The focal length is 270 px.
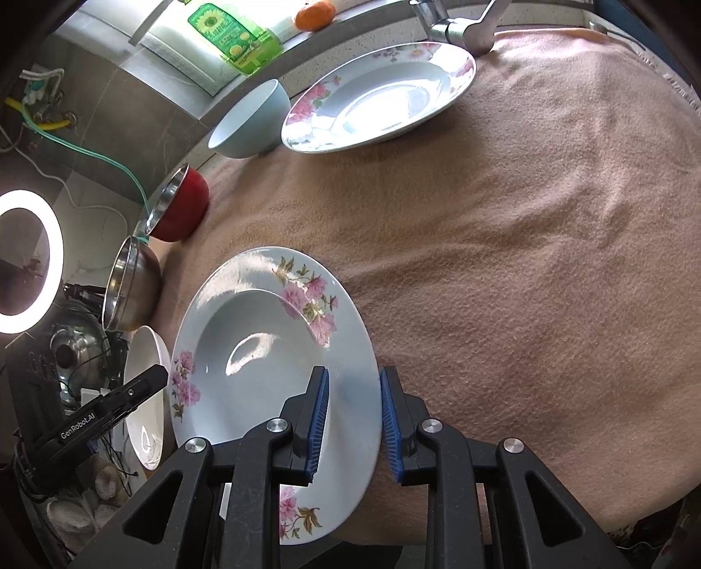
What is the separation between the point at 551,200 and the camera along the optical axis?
4.47 inches

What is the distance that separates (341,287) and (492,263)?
0.079 meters

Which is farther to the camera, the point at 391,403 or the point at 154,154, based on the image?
the point at 154,154

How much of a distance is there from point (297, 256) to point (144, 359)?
305 mm

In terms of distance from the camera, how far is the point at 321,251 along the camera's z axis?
0.586ft

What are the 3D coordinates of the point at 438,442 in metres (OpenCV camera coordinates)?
(0.025, 0.040, 0.068)

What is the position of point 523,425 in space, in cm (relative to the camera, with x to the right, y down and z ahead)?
(8.0, 5.7, 9.9)

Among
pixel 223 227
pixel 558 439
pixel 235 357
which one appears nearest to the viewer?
pixel 558 439

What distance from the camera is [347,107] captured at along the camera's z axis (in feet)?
0.715

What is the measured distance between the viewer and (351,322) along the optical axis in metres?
0.127

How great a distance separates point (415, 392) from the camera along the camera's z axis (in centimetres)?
12.7

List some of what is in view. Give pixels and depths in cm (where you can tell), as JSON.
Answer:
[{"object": "ring light", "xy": [26, 262]}, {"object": "plate", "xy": [262, 345], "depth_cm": 18.0}]

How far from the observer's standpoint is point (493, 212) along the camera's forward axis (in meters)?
0.130

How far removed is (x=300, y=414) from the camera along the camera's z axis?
0.084 meters

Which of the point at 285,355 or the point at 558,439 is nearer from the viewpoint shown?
the point at 558,439

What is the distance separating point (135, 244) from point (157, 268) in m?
0.051

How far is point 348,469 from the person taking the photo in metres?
0.108

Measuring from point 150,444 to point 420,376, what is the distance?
36.3 centimetres
